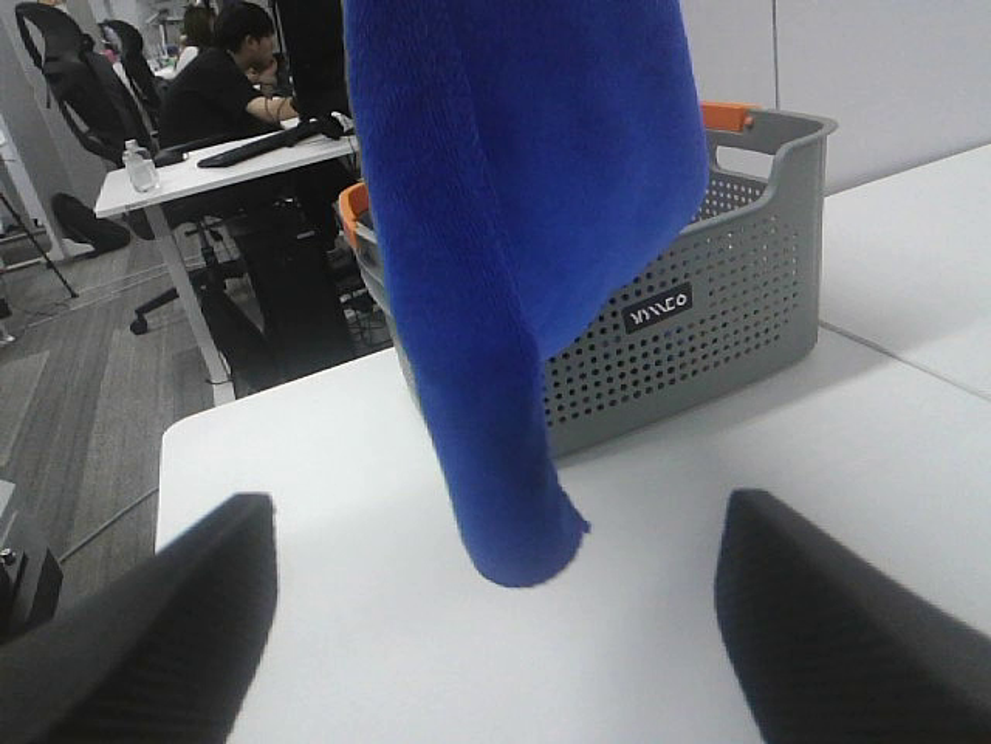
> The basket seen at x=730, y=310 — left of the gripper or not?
nope
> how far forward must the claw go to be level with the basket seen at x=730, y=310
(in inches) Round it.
Looks like 15 in.
